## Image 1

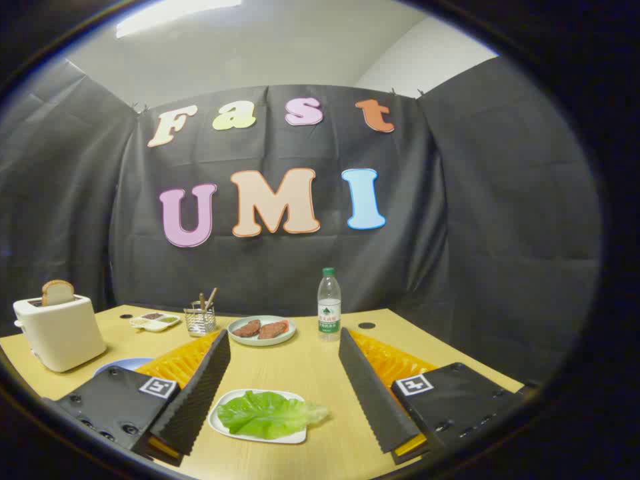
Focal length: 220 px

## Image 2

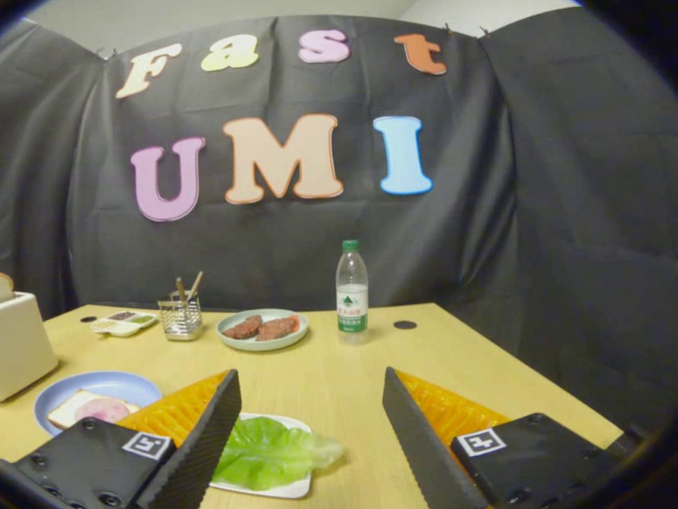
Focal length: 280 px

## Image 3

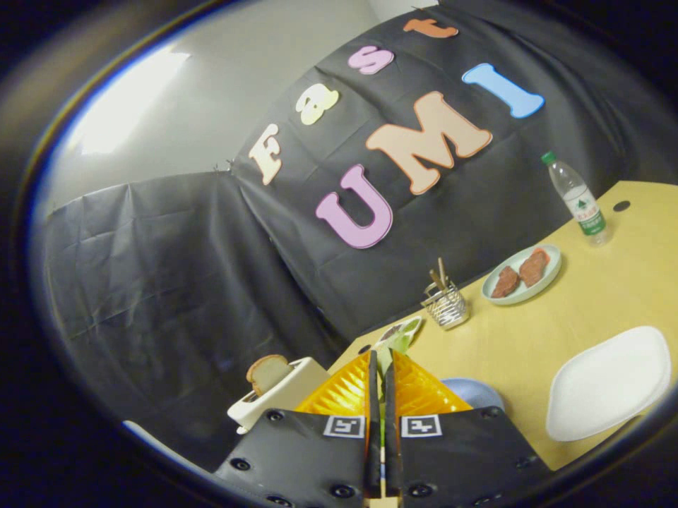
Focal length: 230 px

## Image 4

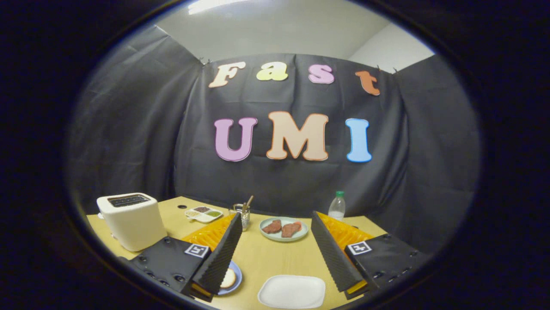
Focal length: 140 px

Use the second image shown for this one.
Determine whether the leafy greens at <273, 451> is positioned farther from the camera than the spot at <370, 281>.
No
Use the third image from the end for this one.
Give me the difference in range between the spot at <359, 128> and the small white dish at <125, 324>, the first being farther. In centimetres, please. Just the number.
30.4
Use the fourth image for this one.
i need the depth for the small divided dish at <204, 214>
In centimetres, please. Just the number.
60.4
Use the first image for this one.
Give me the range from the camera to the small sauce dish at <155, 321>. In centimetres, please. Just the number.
57.3
